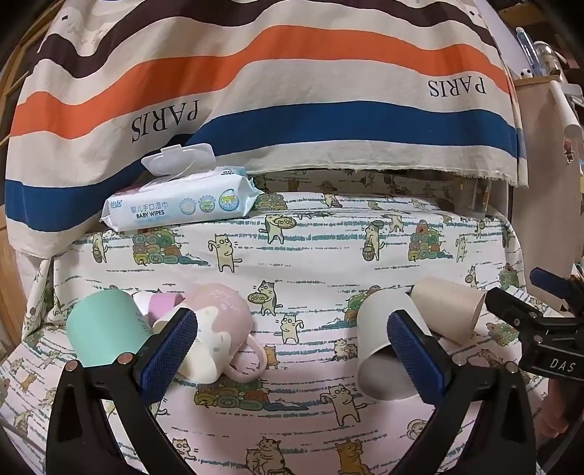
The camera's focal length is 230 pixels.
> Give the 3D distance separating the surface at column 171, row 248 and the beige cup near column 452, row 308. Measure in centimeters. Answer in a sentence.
From the surface at column 171, row 248 to the beige cup near column 452, row 308 it is 37.5 centimeters.
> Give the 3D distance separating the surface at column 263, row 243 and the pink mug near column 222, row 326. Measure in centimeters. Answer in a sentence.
From the surface at column 263, row 243 to the pink mug near column 222, row 326 it is 11.8 centimeters.
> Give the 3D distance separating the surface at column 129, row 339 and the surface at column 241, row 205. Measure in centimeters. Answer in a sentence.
From the surface at column 129, row 339 to the surface at column 241, row 205 it is 19.3 centimeters.
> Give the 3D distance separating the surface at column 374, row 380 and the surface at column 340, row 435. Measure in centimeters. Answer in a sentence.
From the surface at column 374, row 380 to the surface at column 340, row 435 it is 5.9 centimeters.
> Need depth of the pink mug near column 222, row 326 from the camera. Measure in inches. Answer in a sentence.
In this image, the depth of the pink mug near column 222, row 326 is roughly 7.7 inches.
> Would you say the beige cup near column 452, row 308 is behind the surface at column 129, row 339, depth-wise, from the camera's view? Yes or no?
yes
